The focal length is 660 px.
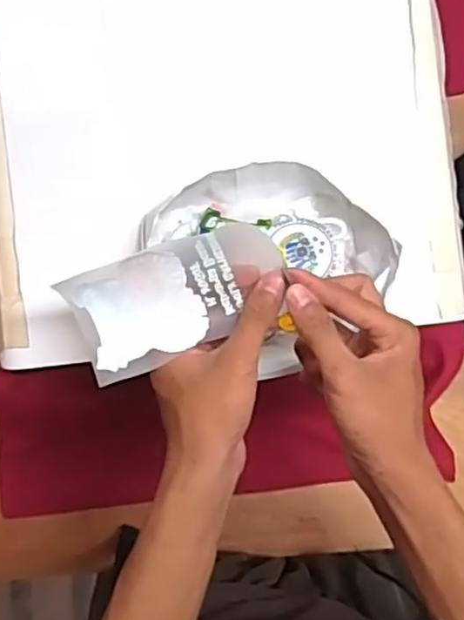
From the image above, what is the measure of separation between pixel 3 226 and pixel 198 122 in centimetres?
19.2

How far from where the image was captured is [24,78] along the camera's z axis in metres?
0.556

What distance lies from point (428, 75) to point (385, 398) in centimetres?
32.0

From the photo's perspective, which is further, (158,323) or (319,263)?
(319,263)

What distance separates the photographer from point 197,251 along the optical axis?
0.409m

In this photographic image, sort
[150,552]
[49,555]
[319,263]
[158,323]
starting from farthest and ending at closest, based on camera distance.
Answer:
[49,555] → [319,263] → [158,323] → [150,552]

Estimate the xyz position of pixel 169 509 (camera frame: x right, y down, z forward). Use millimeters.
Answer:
(-37, 118, 389)

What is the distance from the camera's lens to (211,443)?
0.396m

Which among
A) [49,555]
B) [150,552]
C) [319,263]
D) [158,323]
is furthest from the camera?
[49,555]

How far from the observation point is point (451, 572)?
0.386m

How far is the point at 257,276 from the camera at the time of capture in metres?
0.425

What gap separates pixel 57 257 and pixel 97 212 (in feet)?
0.175

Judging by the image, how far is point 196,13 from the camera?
1.896ft

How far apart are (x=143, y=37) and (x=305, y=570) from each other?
52.2cm

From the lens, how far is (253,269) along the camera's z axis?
1.392 ft

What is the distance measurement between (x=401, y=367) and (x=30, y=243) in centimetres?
32.5

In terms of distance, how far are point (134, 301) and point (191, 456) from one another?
106 mm

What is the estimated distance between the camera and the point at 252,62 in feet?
1.913

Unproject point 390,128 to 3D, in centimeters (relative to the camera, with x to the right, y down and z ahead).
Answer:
(13.4, -15.5, 58.3)

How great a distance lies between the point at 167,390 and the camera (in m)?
0.412

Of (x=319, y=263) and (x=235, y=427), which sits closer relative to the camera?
(x=235, y=427)

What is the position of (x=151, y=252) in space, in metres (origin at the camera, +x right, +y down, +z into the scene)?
(-0.050, -0.035, 0.403)

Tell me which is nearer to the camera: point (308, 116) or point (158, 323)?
point (158, 323)
